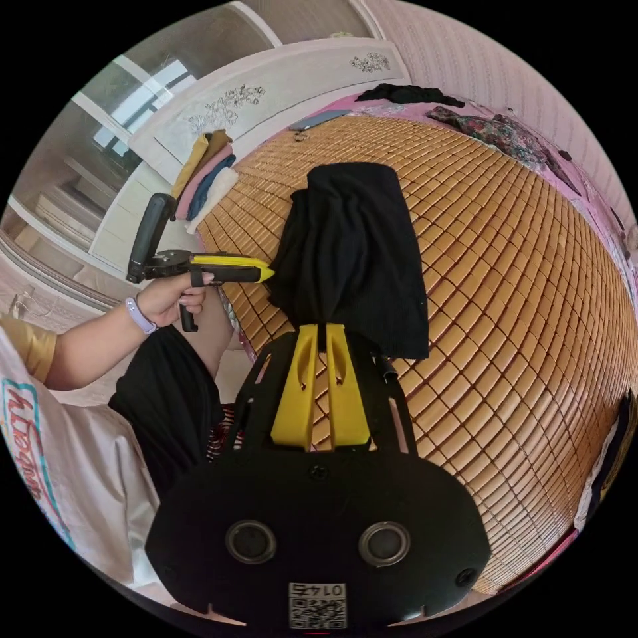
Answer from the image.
Using depth, how far is the surface at (484,333) from the surface at (282,193)?
Answer: Roughly 46.0 centimeters.
Checking: how far is the surface at (290,472) from my camera right now?
Answer: Roughly 4.3 centimeters.
How far does the surface at (364,346) lie from the point of view of this shot?
Answer: Roughly 9.5 centimeters.
